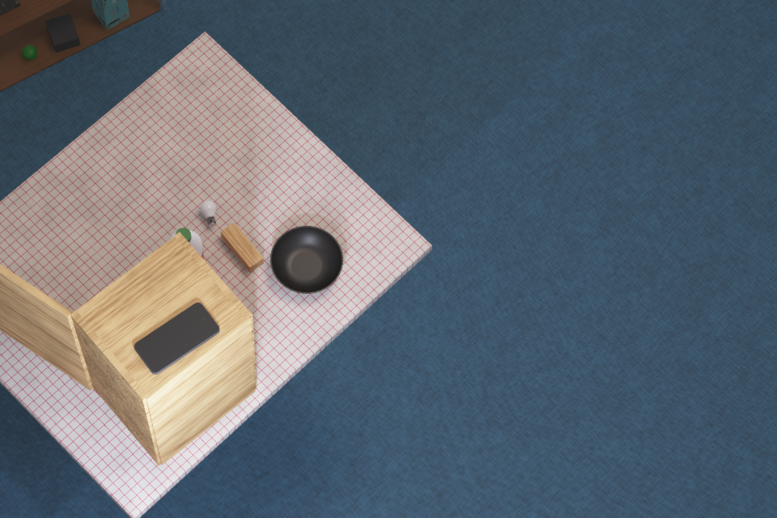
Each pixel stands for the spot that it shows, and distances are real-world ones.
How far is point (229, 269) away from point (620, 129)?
1527 mm

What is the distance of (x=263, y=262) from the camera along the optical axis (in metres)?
3.970

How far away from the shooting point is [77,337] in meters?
3.578

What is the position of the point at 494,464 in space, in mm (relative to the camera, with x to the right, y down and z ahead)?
(260, 501, 4773)

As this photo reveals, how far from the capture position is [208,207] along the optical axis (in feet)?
13.059

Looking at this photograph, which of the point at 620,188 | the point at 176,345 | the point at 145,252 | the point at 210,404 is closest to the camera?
the point at 176,345

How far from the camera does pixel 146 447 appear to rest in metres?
3.774

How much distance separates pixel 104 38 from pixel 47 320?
1.727 metres

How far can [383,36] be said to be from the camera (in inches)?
204.46

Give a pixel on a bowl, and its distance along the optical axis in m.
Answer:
[306, 259], 3.979 m

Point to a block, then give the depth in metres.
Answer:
(242,247), 3.954 metres

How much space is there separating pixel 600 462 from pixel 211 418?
1.324 metres

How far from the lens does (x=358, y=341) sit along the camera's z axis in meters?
4.874

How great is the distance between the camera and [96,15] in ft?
16.951

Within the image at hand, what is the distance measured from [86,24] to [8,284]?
1.770m

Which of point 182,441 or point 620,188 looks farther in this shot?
point 620,188

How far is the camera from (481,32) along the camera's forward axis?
5210 millimetres

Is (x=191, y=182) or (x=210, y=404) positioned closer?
(x=210, y=404)

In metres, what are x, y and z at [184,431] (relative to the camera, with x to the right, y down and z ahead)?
(-0.391, 0.330, 3.738)
